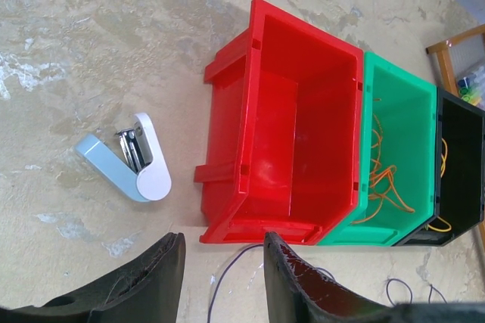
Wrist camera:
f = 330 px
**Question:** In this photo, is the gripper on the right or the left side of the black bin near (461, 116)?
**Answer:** Left

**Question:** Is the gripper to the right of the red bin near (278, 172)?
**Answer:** No

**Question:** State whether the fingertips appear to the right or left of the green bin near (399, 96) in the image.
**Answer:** Left

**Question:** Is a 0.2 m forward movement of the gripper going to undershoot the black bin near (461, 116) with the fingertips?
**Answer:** Yes

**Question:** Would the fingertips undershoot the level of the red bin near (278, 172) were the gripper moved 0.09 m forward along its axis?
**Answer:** Yes

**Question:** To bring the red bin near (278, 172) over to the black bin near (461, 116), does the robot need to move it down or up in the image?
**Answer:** Up

